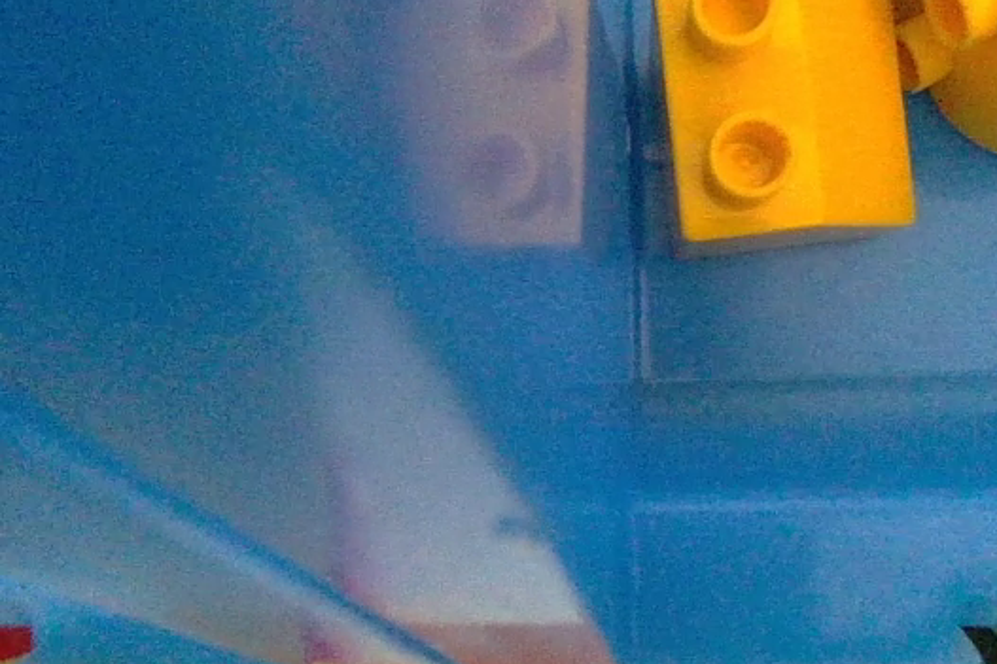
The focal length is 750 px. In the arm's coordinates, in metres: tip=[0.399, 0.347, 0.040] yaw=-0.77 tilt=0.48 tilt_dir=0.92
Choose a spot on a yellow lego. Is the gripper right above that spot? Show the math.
Yellow lego: at (776, 38)
Spot straight below the gripper: (608, 615)
Gap right in the image ≈ 0.020 m
Gap up in the image ≈ 0.068 m
Image right, in the arm's axes = (cos(yaw), sin(yaw)) = (cos(-0.77), sin(-0.77)) = (0.718, -0.696)
Image up, in the arm's axes = (-sin(yaw), cos(yaw)) = (0.696, 0.718)
Move = gap right * image right + gap up * image up = 0.020 * (0.718, -0.696) + 0.068 * (0.696, 0.718) = (0.062, 0.035) m
New position = tip + move = (0.399, 0.347) + (0.062, 0.035) = (0.461, 0.382) m
Distance to move = sqrt(0.062^2 + 0.035^2) = 0.071 m
Lined up (within 0.02 m)? 0.071 >= 0.02, so no
